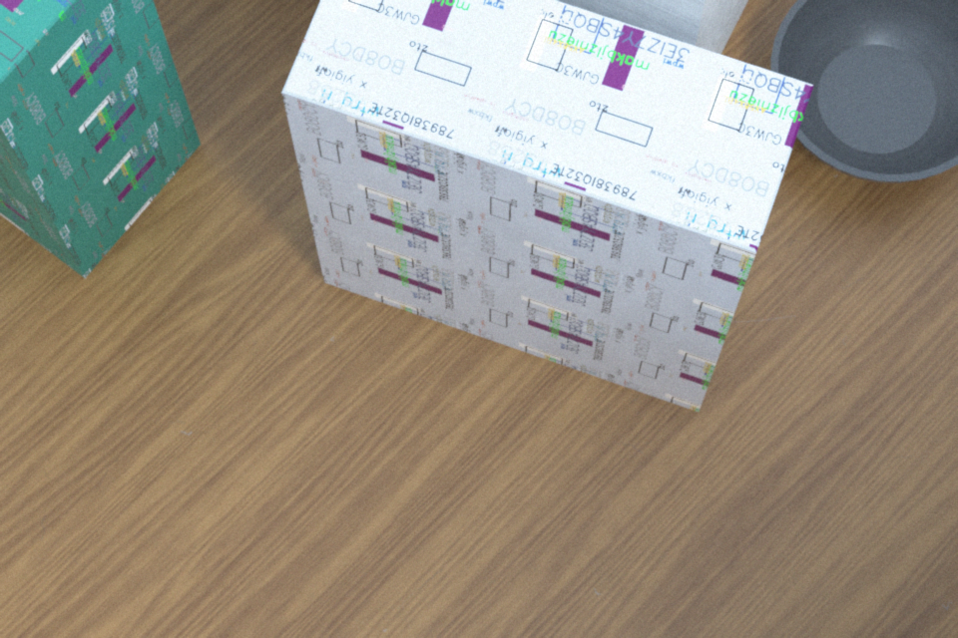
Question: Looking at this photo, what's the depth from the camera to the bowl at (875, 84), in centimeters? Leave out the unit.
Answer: 91.8

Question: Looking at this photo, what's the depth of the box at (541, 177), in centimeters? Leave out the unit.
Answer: 69.9

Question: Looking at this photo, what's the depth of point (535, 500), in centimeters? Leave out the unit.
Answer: 86.9

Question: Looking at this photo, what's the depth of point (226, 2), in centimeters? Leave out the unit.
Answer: 93.4

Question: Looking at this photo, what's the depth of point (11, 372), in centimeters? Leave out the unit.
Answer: 88.6

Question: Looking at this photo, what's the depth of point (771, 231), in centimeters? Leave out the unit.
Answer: 90.3

